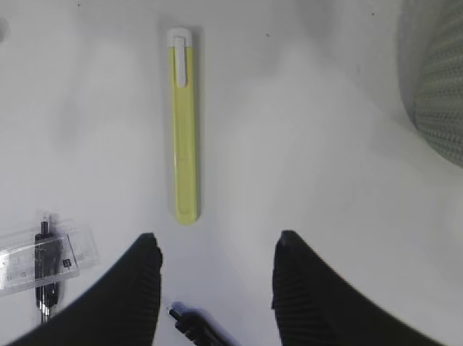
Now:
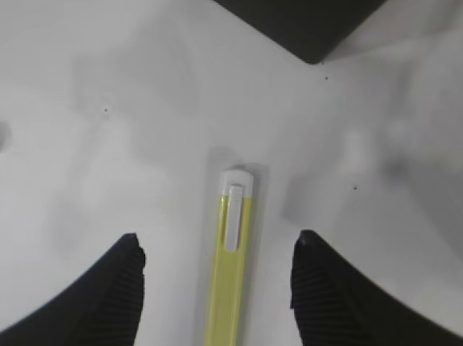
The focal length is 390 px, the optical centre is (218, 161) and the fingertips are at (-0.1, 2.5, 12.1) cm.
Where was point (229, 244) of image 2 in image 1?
[180, 80]
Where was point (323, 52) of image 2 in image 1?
out of view
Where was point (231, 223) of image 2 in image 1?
[179, 66]
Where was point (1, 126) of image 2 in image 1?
[0, 21]
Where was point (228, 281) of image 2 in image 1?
[183, 109]
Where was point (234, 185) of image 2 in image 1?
[177, 37]
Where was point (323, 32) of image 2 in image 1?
out of view
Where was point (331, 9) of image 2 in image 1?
out of view
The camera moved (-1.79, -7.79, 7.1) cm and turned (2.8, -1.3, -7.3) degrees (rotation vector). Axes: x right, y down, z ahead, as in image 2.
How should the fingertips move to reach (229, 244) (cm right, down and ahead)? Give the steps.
In image 1: (180, 80)
Lens distortion: small
Corrected for the turn = (180, 80) rotated by (-2.8, 1.3, 7.3) degrees = (198, 96)
Shift in y = 96 - 244 = -148 px
Pixels from centre = 96 - 161 = -65 px
Depth = (focal length * move down - pixels from centre * move ahead) / shift = (390 * (-7.79) - (-65) * 7.1) / (-148) = (-3038.1 - (-461.5)) / (-148) = -2576.6 / (-148) = 17.4 cm
Right of the camera = (x - centre x) * depth / focal length = (229 - 218) * 17.4 / 390 = 0.5 cm
Down from the camera = (y - centre y) * depth / focal length = (244 - 161) * 17.4 / 390 = 3.7 cm
Offset = (right, down, depth) - fingertips = (0.5, 3.7, 17.4) - (-0.1, 2.5, 12.1) = (0.6, 1.2, 5.3) cm
If I closed now, would that point be between the fingertips? no
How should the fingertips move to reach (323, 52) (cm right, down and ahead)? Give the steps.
In image 1: out of view, so can't triangulate
Estimated depth: about 15.8 cm
Right of the camera = (x - centre x) * depth / focal length = (323 - 218) * 15.8 / 390 = 4.3 cm
Down from the camera = (y - centre y) * depth / focal length = (52 - 161) * 15.8 / 390 = -4.4 cm
Offset = (right, down, depth) - fingertips = (4.3, -4.4, 15.8) - (-0.1, 2.5, 12.1) = (4.4, -6.9, 3.7) cm
If I closed now, would that point be between the fingertips? no
